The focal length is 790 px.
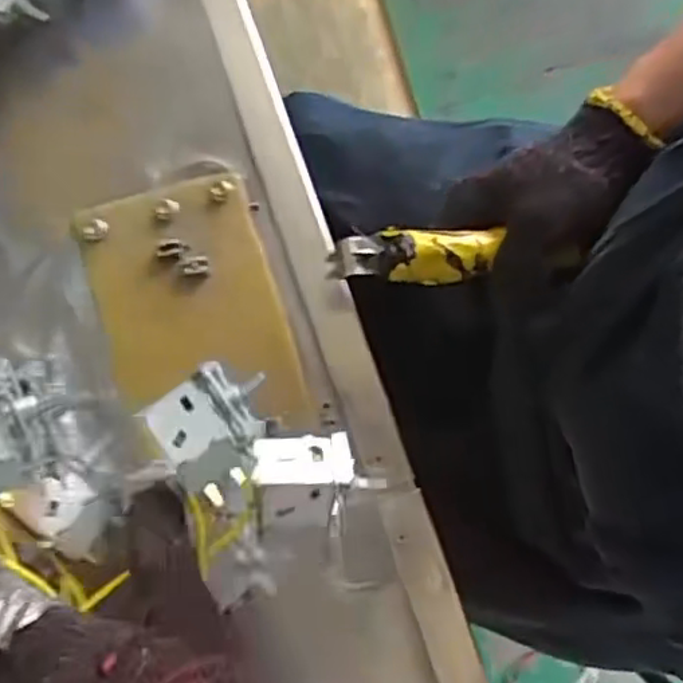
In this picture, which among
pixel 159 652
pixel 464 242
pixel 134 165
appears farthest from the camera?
pixel 134 165

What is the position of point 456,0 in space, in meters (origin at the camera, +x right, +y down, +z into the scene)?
(0.171, -0.507, 1.139)

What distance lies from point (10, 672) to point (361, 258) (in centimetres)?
23.8

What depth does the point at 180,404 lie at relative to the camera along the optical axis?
0.342 m

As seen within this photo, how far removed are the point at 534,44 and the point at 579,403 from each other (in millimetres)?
955

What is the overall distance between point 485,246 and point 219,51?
0.723ft

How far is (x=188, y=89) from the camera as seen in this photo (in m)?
0.482

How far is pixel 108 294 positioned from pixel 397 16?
0.840 meters

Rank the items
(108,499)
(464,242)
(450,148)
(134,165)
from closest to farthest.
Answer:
(108,499), (464,242), (134,165), (450,148)

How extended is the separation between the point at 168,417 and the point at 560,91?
3.502ft

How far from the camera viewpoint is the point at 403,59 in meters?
1.153

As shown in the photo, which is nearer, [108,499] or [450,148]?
[108,499]

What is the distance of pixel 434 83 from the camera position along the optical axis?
1.183 metres

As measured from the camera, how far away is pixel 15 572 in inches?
13.39

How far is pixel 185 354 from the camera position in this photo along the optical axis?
0.435m

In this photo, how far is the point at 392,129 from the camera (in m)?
0.578

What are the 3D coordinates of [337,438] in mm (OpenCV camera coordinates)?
(-2, 40, 336)

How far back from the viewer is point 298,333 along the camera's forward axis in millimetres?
446

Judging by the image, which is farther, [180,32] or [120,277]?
[180,32]

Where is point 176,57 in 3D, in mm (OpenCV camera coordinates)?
(-104, -180, 489)

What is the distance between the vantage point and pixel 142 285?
436 millimetres

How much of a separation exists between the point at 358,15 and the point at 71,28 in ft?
2.698

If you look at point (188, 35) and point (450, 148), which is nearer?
point (188, 35)
